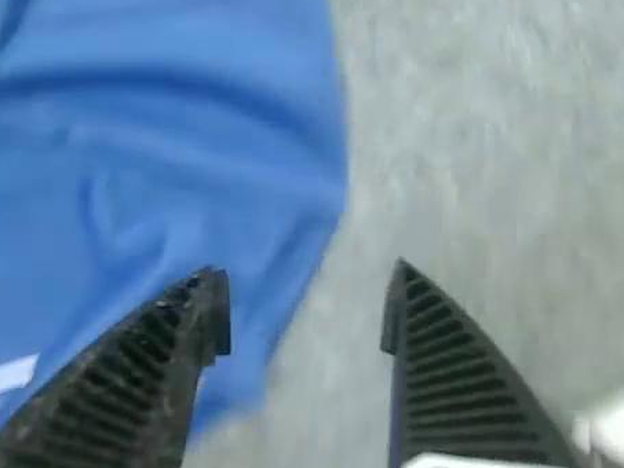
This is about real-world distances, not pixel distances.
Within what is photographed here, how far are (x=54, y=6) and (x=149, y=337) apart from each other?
122 millimetres

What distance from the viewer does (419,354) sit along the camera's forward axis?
0.345ft

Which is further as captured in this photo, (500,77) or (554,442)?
(500,77)

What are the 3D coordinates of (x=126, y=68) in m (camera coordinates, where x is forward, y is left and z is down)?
(0.190, 0.058, -0.052)

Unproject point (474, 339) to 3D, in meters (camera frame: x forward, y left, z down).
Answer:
(0.108, -0.028, 0.018)

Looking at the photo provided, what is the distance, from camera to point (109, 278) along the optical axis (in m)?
0.21

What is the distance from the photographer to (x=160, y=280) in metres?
0.21

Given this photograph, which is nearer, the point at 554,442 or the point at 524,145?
the point at 554,442

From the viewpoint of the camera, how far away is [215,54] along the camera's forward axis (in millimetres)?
195

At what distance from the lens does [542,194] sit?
236 mm

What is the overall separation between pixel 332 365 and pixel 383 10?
13.0 centimetres

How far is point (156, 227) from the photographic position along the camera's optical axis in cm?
20.8

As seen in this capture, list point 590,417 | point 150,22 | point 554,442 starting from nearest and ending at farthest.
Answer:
point 554,442 < point 150,22 < point 590,417

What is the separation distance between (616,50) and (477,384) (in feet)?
0.59

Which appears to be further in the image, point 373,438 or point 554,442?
point 373,438

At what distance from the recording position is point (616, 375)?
0.26 meters

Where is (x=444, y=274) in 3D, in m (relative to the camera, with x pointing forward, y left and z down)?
(0.237, -0.050, 0.015)

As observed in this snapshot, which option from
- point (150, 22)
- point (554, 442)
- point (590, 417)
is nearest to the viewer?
point (554, 442)

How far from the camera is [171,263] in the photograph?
0.21m

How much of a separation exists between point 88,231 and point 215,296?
95mm

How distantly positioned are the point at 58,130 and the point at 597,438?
0.777ft

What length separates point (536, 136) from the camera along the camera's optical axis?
0.23 meters

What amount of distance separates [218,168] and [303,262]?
46 millimetres
